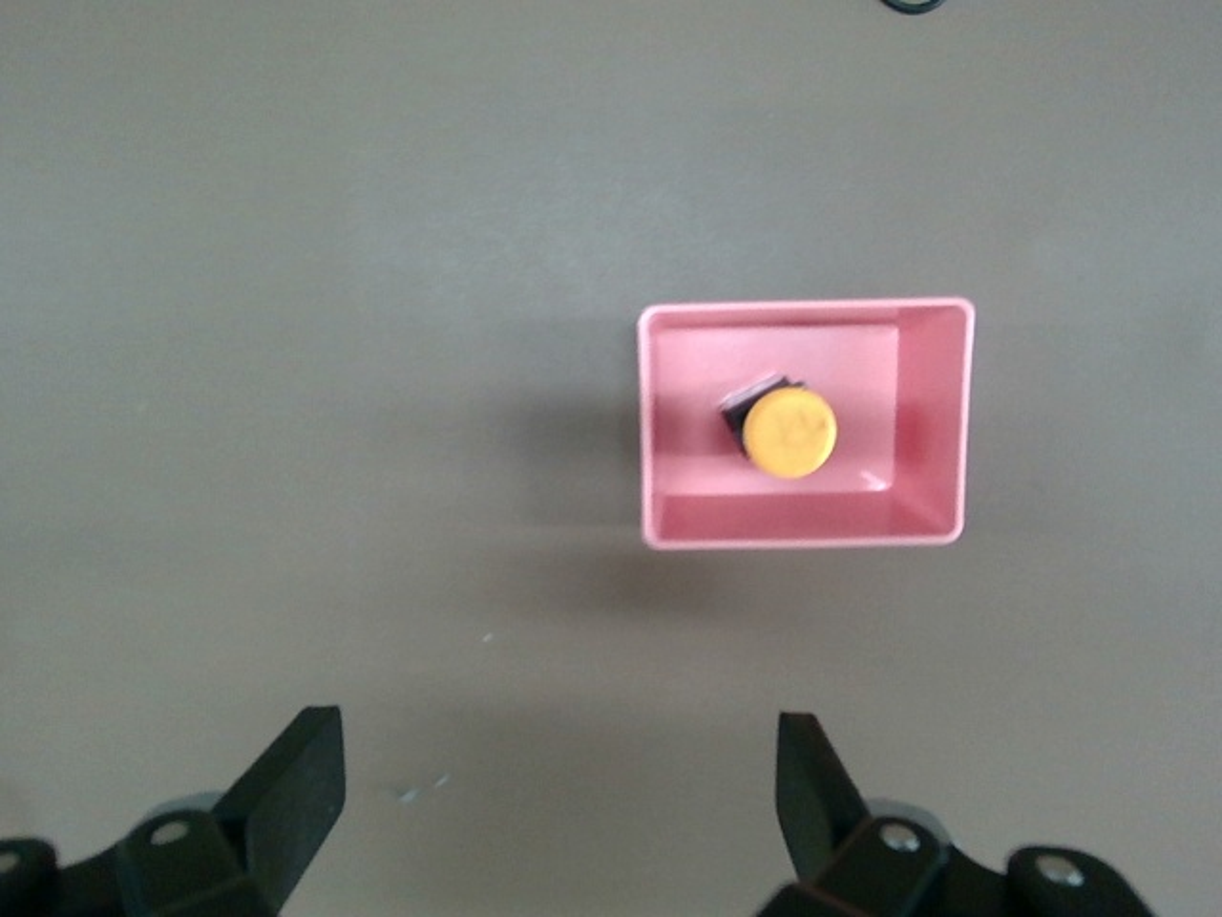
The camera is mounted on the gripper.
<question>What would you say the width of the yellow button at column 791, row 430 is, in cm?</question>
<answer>4.0 centimetres</answer>
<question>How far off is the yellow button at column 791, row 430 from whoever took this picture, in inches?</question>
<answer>12.4 inches</answer>
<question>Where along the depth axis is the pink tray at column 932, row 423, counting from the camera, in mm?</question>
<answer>353 millimetres</answer>
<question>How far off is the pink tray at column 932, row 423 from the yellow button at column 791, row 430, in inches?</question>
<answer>3.4 inches</answer>
